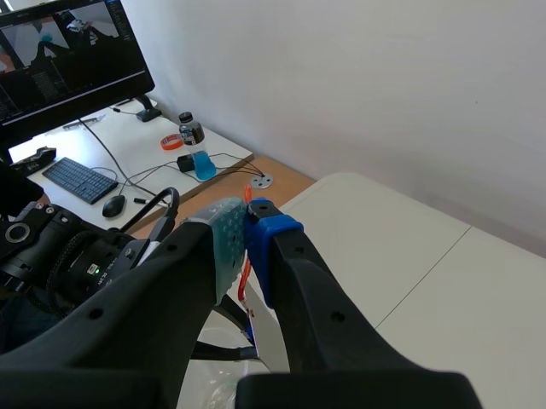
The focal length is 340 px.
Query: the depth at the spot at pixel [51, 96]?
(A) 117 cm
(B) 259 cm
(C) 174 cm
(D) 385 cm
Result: (A) 117 cm
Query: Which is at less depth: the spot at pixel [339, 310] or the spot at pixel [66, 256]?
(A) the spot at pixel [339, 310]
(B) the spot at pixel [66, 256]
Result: (A) the spot at pixel [339, 310]
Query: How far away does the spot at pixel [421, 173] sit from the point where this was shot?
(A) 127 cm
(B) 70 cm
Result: (B) 70 cm
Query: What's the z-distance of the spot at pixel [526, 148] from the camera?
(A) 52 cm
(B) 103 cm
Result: (A) 52 cm
